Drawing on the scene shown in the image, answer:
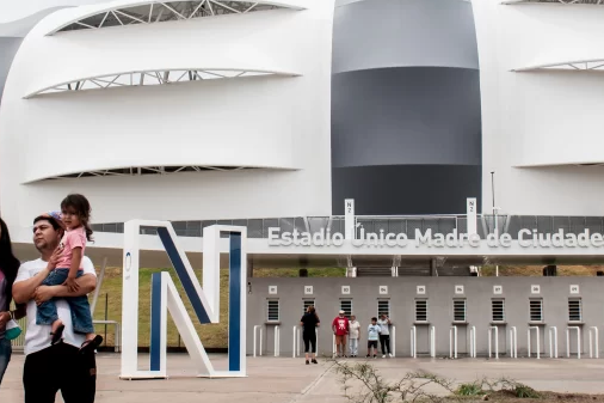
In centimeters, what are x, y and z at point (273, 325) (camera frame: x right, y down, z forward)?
(-90, 395, 2931)

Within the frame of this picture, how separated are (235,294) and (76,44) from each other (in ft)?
79.3

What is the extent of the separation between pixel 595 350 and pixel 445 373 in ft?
37.7

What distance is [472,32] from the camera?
3686 centimetres

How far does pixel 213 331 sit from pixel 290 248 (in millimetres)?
16200

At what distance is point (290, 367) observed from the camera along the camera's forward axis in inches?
847

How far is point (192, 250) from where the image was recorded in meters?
30.2

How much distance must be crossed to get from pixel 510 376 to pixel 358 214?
57.5 feet

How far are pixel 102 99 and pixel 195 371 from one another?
2059 cm

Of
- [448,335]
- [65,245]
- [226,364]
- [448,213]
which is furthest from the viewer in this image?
[448,213]

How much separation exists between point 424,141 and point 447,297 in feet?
25.5

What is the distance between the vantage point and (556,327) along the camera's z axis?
29156 mm

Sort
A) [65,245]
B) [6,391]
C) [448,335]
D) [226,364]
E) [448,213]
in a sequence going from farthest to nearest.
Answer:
[448,213], [448,335], [226,364], [6,391], [65,245]

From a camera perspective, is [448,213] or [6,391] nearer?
[6,391]

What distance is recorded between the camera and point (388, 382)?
15992 millimetres

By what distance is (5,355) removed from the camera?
20.9ft

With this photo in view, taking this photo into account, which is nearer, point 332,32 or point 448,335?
point 448,335

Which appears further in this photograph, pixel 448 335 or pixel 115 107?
pixel 115 107

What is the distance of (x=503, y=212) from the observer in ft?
116

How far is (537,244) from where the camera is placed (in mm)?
30083

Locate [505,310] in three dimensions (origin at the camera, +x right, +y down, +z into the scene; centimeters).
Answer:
(636, 340, 2918)

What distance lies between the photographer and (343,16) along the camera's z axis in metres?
37.8

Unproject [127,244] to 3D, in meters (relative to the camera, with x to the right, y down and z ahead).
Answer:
(-3.38, 0.83, 17.66)
